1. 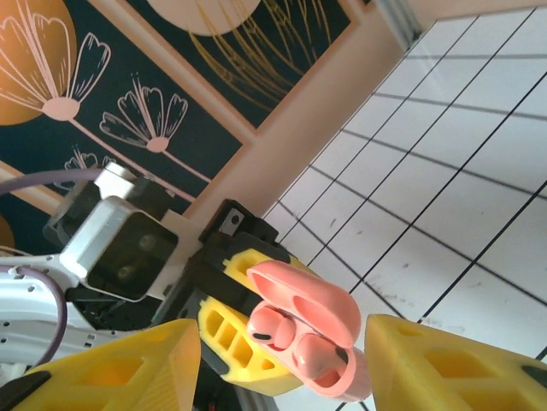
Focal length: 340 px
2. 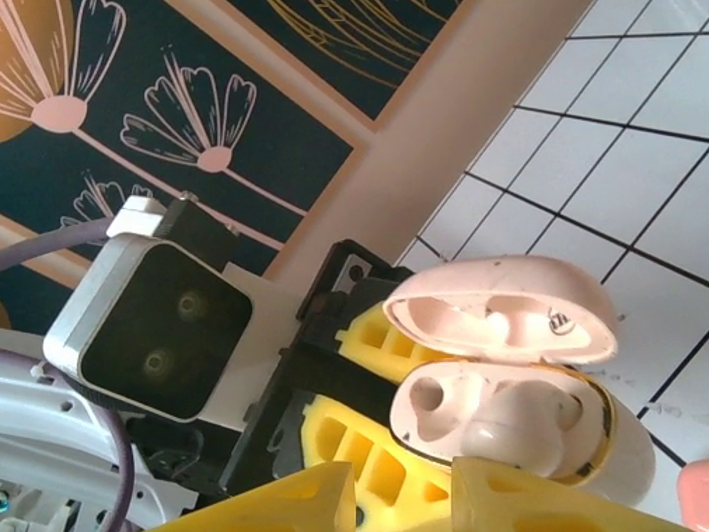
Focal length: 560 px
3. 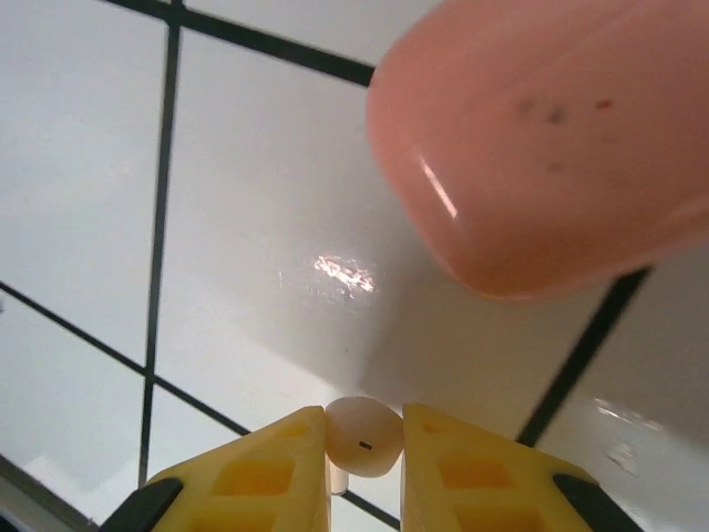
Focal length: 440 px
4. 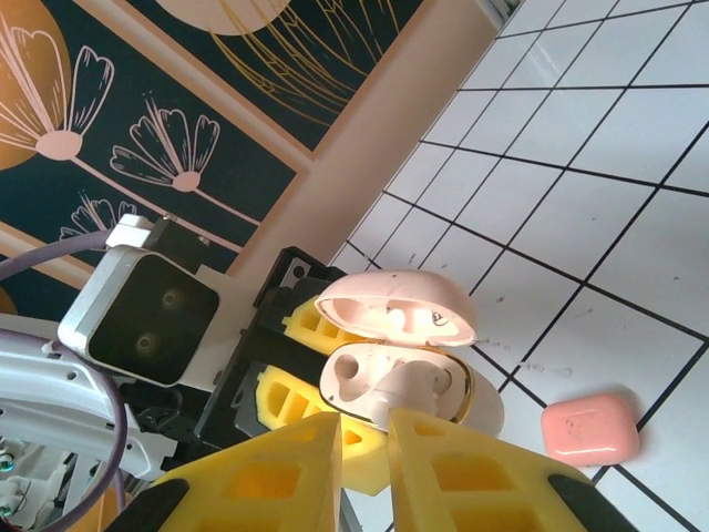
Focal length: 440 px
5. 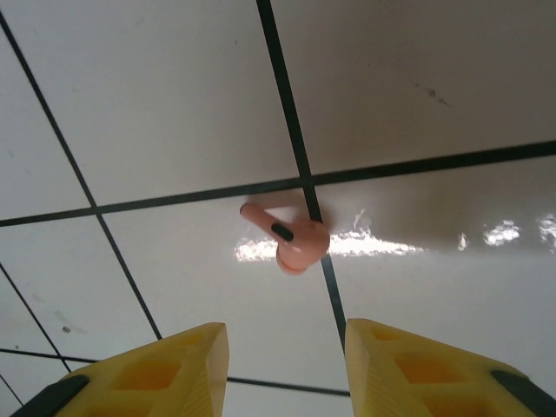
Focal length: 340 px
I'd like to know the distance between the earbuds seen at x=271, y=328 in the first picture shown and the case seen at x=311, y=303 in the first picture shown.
roughly 1.1 in
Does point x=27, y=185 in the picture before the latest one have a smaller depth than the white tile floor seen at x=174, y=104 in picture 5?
no
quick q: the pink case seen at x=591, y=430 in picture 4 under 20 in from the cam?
yes
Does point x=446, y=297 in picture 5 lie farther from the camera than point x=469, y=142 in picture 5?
yes
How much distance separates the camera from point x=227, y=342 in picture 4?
roughly 7.7 in
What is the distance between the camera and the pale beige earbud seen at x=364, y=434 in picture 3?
roughly 3.3 in
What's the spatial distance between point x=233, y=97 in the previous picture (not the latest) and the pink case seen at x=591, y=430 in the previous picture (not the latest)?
roughly 24.8 in
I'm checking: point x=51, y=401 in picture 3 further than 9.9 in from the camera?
no
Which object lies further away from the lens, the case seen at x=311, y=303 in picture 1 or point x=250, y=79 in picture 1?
point x=250, y=79 in picture 1
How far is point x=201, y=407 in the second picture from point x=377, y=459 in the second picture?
roughly 2.3 in
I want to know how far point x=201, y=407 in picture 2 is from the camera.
roughly 6.4 in
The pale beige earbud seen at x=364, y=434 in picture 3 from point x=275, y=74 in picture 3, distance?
roughly 2.8 in
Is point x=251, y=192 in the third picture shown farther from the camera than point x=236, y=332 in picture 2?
no
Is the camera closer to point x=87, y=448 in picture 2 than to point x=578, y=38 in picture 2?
yes
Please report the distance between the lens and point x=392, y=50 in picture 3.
roughly 2.5 in
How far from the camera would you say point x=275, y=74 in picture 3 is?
roughly 3.4 in
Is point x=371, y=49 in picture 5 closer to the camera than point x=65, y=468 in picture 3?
yes
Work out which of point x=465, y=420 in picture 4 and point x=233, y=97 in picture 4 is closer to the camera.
point x=465, y=420 in picture 4
